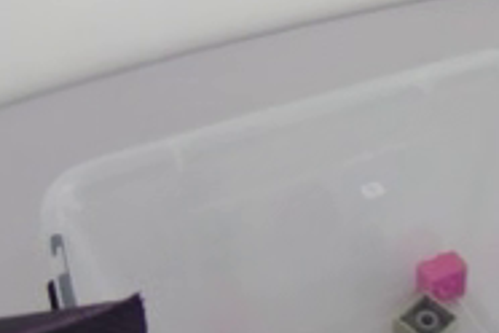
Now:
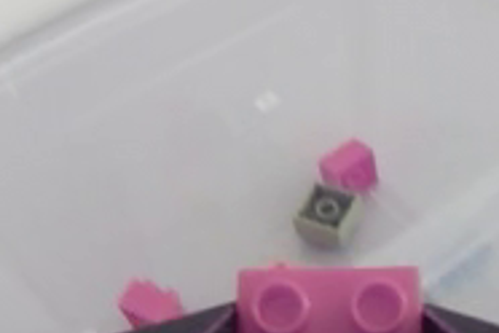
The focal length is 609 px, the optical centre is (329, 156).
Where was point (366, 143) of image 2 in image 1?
[462, 257]
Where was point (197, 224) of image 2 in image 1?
[300, 300]
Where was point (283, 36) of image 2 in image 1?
[419, 153]
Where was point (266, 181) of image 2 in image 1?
[369, 272]
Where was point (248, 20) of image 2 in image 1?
[394, 135]
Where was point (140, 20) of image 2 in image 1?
[305, 122]
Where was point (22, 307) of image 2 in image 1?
out of view
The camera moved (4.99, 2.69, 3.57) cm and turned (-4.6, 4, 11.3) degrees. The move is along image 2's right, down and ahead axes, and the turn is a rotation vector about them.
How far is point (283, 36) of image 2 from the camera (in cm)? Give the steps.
In image 1: (419, 153)
Lens distortion: small
With the camera's turn undone = (419, 153) rotated by (4.6, -4, -11.3) degrees = (369, 91)
Shift in x = 369 - 283 = 86 px
Pixels from centre = 369 - 329 = 40 px
Depth = (focal length * move right - pixels from centre * move ahead) / shift = (609 * 4.99 - 40 * 3.57) / 86 = (3038.91 - 142.8) / 86 = 2896.11 / 86 = 33.7 cm
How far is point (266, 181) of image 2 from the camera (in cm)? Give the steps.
In image 1: (369, 272)
Lens distortion: small
With the camera's turn undone = (369, 272) rotated by (4.6, -4, -11.3) degrees = (343, 216)
Shift in x = 343 - 266 = 77 px
Pixels from centre = 343 - 329 = 14 px
Depth = (focal length * move right - pixels from centre * move ahead) / shift = (609 * 4.99 - 14 * 3.57) / 77 = (3038.91 - 49.98) / 77 = 2988.93 / 77 = 38.8 cm
